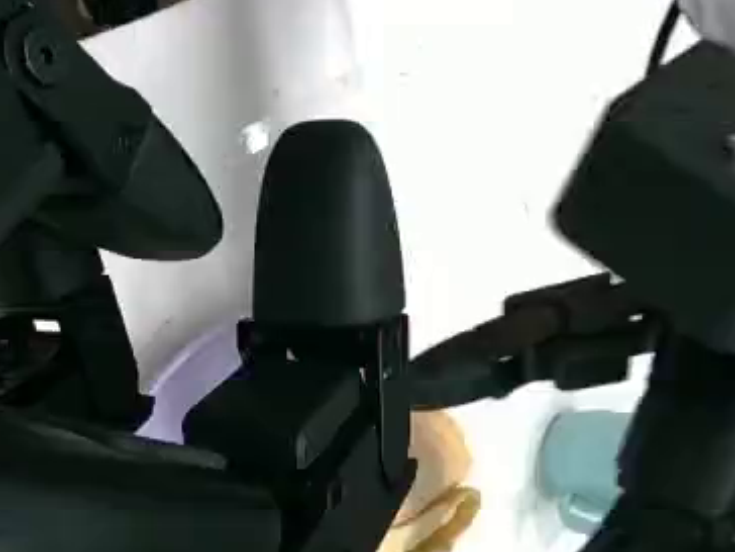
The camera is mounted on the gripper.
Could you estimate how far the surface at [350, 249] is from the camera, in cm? 12.3
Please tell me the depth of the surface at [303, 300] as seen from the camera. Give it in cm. 12.1
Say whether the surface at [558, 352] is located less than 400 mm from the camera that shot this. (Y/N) Y
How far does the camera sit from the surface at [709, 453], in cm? 21.3
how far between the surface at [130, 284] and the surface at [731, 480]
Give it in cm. 23.0
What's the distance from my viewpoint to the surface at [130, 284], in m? 0.325
